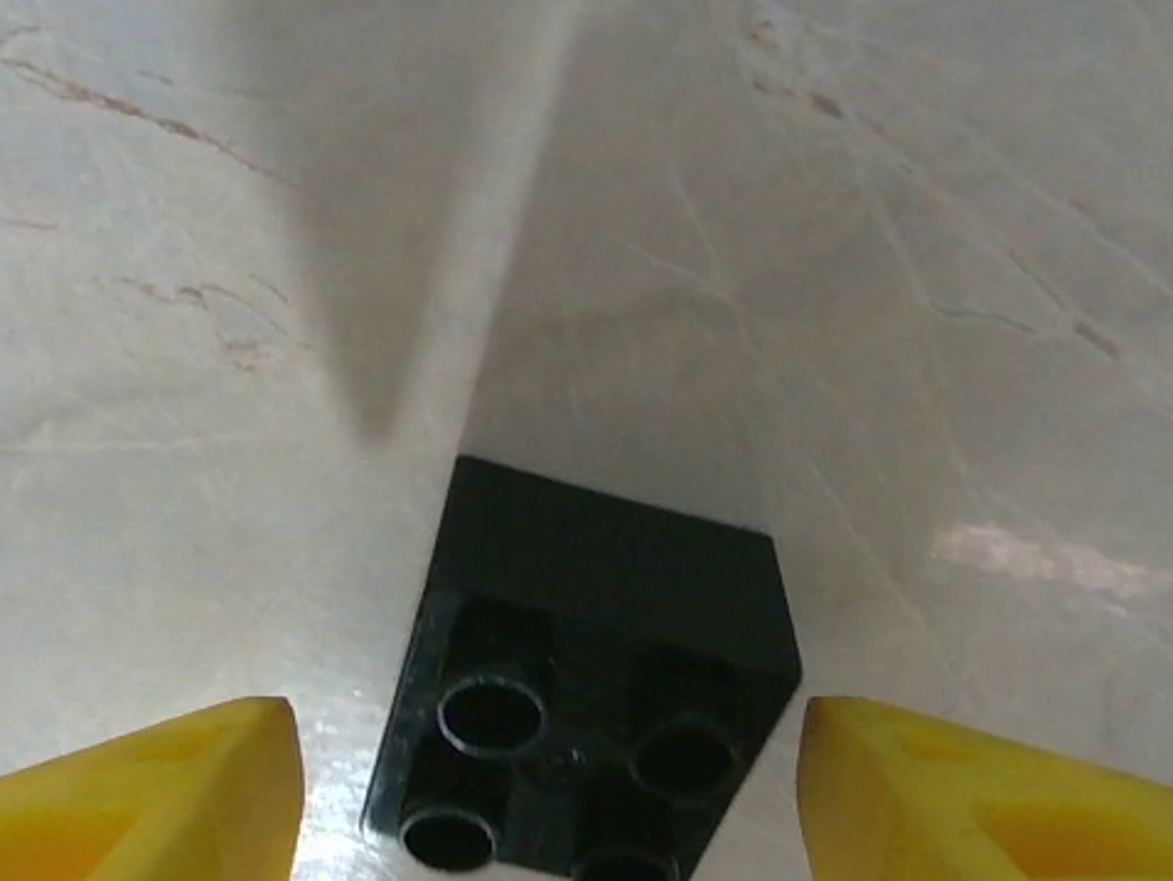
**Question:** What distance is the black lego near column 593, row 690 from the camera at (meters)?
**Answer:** About 0.079 m.

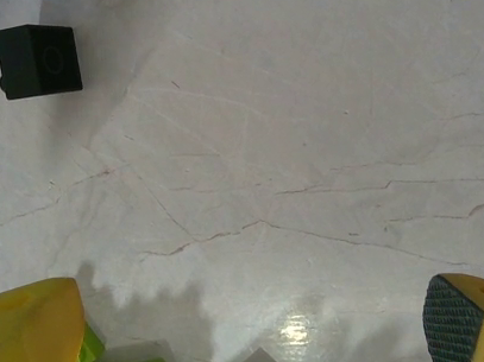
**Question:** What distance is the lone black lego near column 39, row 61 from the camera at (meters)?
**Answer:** About 0.207 m.

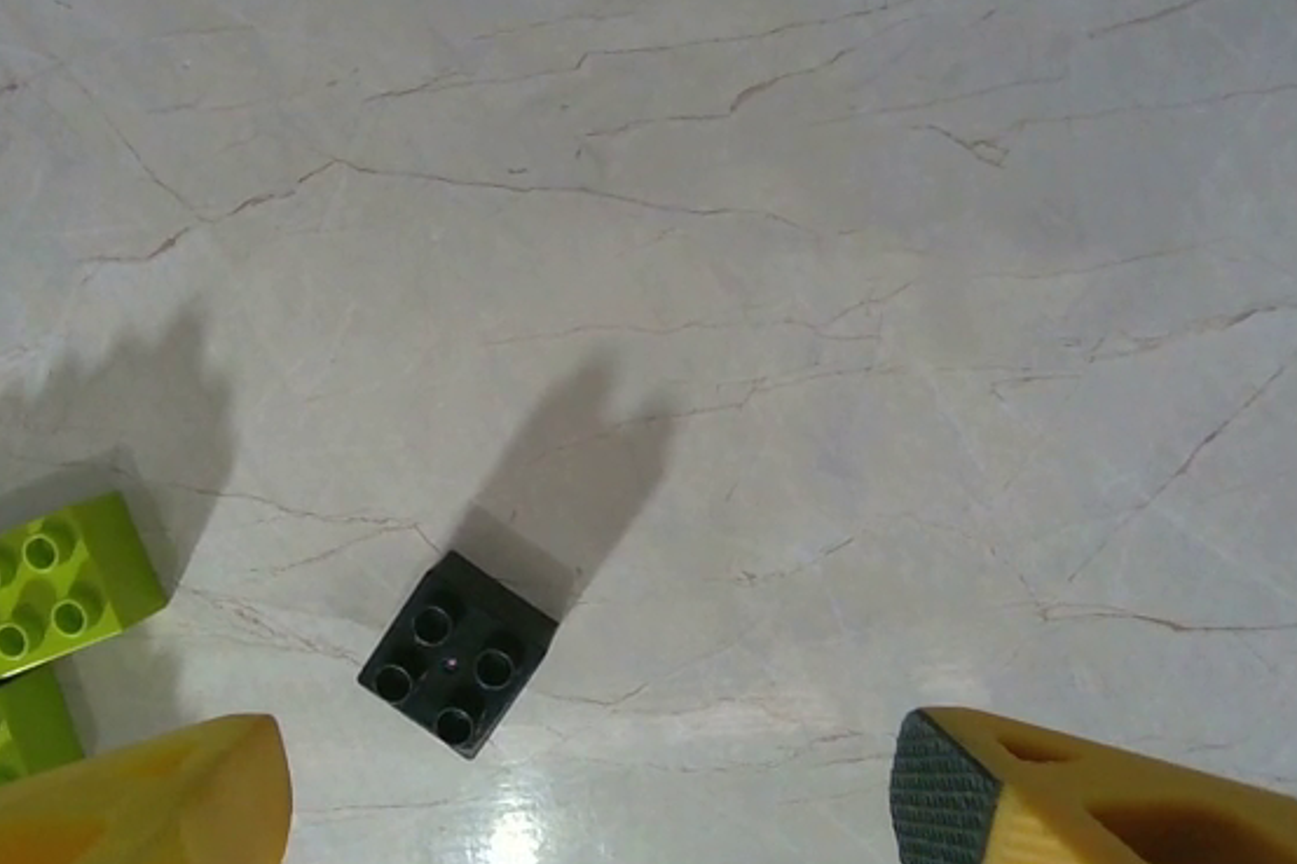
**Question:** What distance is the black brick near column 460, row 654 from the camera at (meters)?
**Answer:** About 0.199 m.

